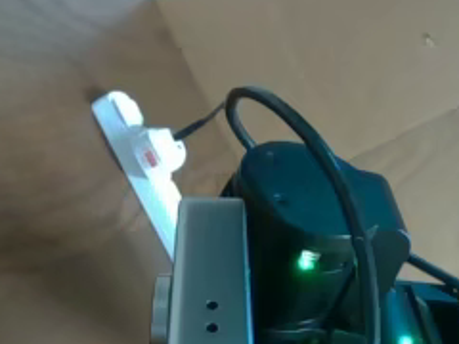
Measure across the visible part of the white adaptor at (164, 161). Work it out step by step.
Real size ≈ 6.7 cm
Opposite edges: (130, 180), (184, 151)
Size in the image = √((184 − 130)² + (180 − 151)²) = 61 px
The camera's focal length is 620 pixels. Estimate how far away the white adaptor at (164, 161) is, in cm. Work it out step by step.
Distance from the camera = focal length × real size / size in the image = 620 × 6.7 / 61 = 68.1 cm
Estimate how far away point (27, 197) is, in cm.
50.0
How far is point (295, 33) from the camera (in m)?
1.016
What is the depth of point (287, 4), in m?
1.014
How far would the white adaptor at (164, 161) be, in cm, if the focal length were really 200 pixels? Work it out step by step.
Distance from the camera = focal length × real size / size in the image = 200 × 6.7 / 61 = 22.0 cm
